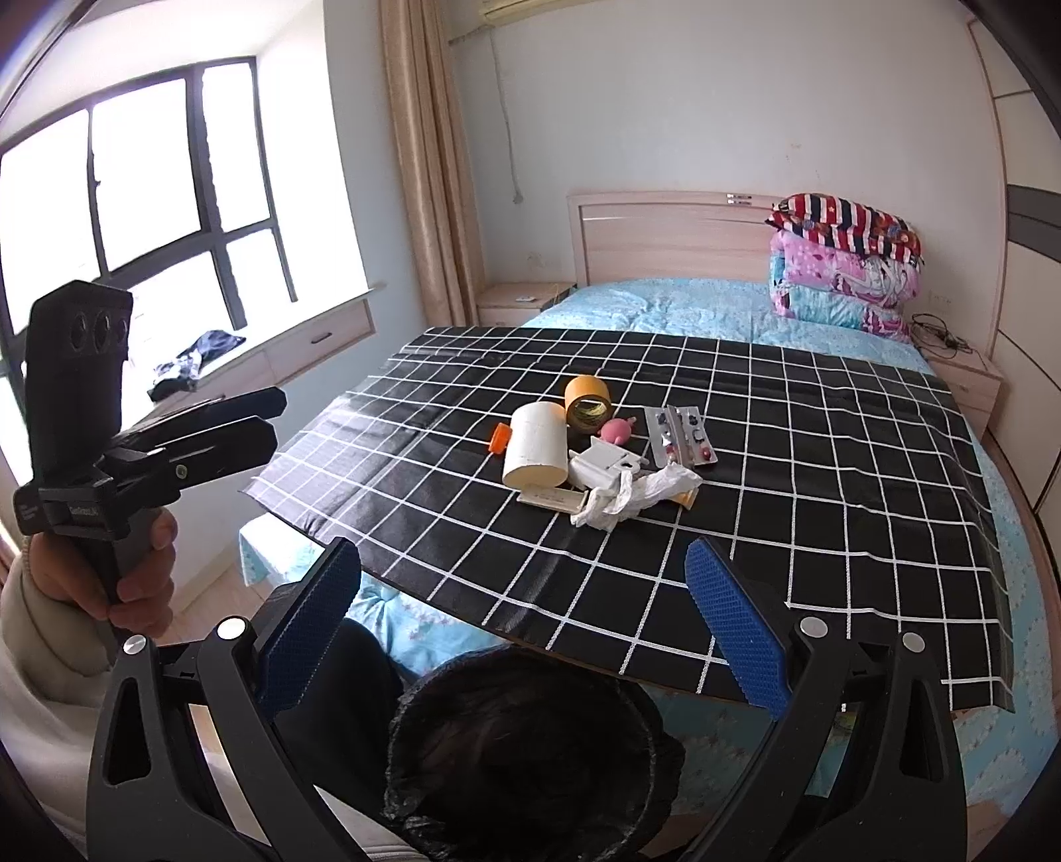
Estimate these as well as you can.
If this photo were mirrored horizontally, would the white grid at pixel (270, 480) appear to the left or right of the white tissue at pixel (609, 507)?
Right.
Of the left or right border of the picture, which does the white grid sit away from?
Right.
